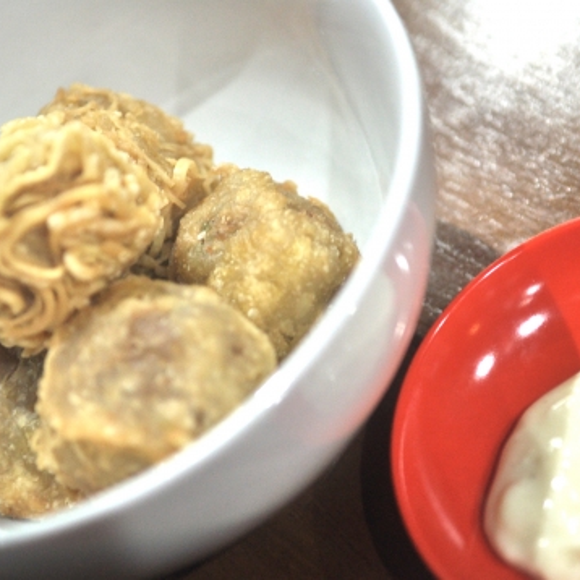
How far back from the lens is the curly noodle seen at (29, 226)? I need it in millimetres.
189

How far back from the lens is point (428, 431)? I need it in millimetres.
217

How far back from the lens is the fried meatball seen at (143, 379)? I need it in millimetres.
181

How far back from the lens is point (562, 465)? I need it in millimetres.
207

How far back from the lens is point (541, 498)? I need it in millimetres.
204

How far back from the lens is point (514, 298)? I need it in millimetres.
232

